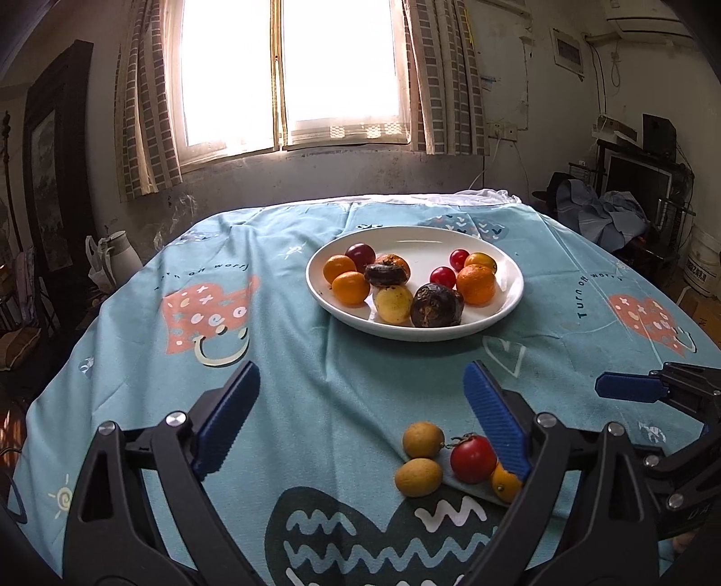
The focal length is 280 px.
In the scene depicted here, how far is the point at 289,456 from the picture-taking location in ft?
0.504

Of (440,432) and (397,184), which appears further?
(397,184)

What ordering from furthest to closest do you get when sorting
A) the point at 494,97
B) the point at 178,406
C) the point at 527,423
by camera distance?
the point at 494,97, the point at 178,406, the point at 527,423

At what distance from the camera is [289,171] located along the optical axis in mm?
1071

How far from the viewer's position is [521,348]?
21.2 centimetres

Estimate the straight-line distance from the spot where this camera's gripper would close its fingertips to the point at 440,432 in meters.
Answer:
0.078

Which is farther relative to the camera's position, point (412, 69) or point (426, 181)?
point (426, 181)

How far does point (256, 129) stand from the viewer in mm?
951

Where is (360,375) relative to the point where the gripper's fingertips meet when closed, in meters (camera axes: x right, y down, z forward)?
(0.000, 0.039, 0.090)

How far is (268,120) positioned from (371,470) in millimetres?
1177

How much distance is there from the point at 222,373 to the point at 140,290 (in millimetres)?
249

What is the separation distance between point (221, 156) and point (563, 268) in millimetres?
1215

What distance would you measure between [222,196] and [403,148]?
0.817 m

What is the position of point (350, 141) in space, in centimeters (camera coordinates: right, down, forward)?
(-4.1, -59.4, 103.1)

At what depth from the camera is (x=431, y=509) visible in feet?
0.392

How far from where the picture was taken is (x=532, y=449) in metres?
0.060

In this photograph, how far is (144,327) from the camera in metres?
0.255

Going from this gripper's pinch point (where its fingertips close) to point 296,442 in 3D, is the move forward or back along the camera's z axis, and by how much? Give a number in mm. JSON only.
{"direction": "forward", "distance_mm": 32}

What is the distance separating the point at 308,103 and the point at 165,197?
2.539 feet

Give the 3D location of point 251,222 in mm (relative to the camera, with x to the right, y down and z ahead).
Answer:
(-254, -148, 598)

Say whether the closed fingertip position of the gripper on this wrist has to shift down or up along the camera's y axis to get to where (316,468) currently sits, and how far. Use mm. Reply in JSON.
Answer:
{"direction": "down", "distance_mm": 81}

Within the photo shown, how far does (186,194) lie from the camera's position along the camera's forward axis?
1027 mm

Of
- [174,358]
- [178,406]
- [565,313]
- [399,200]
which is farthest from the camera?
[399,200]

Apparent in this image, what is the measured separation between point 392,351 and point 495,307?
0.410 ft

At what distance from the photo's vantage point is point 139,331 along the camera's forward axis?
0.248 meters

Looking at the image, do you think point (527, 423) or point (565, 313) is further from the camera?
point (565, 313)

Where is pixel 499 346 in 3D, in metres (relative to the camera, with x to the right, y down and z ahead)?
(0.126, 0.055, 0.223)
